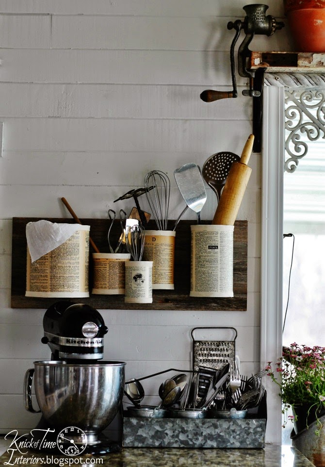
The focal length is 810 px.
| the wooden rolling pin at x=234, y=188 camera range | 2.03 m |
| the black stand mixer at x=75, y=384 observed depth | 1.86 m |
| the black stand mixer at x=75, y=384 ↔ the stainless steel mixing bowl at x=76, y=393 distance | 0.02 m |
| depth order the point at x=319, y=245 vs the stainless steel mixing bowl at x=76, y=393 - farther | The point at x=319, y=245 |
